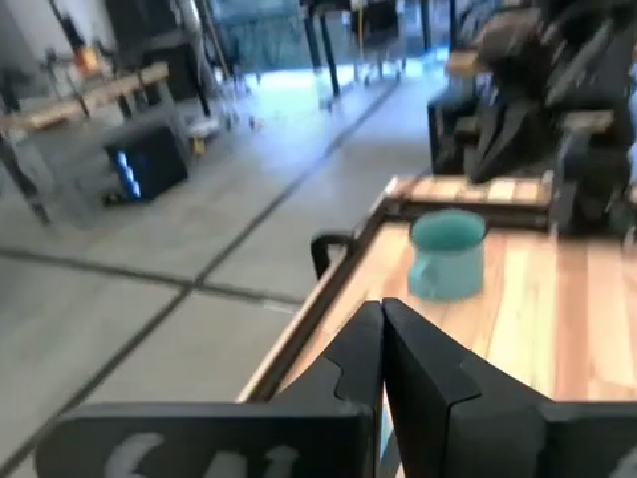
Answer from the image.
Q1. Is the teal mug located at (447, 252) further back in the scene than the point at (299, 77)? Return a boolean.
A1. False

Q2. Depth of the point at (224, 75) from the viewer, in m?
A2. Depth: 5.355 m.

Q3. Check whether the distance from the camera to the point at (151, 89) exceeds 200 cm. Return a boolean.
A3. True

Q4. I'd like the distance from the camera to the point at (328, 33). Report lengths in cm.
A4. Approximately 479.5 cm.

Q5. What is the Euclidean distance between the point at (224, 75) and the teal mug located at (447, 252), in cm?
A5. I get 536.0 cm.

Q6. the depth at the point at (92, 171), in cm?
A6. 348.0 cm or so.

